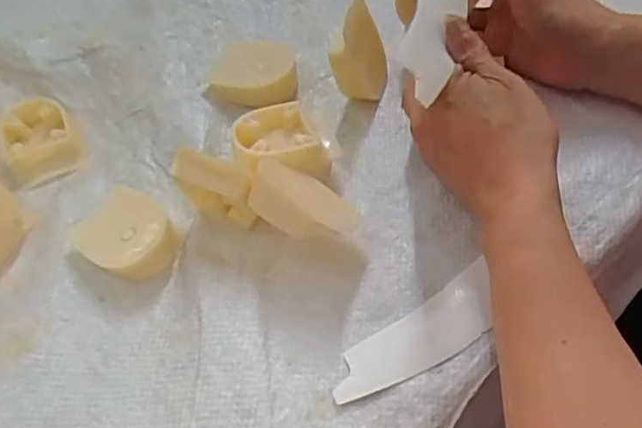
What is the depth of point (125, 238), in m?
0.35
